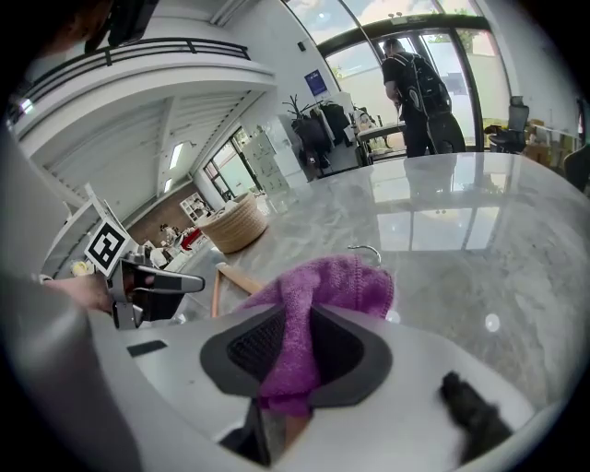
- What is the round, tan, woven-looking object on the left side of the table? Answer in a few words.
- A woven basket
- Give me the depth of the point at (273, 186). Use cm.
- 339.6 centimeters
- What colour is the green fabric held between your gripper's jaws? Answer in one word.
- Purple
- So how far away from us is the point at (175, 203) in this picture? Use cm.
- 451.8 centimeters
- Can you measure the metal hook at (368, 247) to the point at (175, 203)? Use cm.
- 679.1 centimeters
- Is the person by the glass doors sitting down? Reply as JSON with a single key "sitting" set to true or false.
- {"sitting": false}
- From where this photo was taken, how far away is the metal hook at (368, 247)? Use cm.
- 16.3 centimeters
